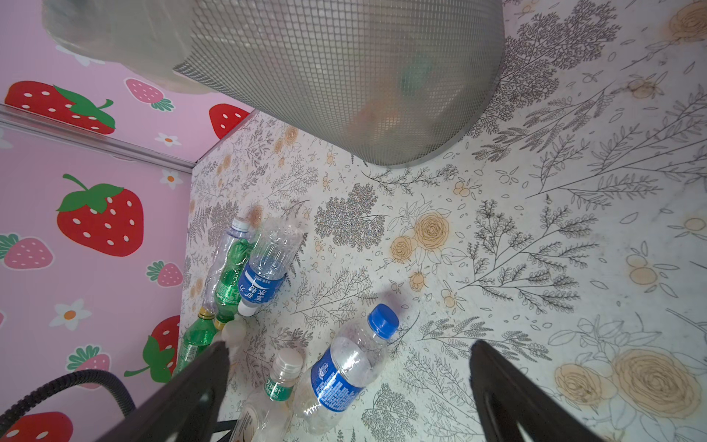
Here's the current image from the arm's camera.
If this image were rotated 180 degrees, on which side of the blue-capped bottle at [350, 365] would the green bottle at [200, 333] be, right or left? Right.
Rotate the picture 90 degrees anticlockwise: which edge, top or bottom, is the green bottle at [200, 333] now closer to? Bottom.
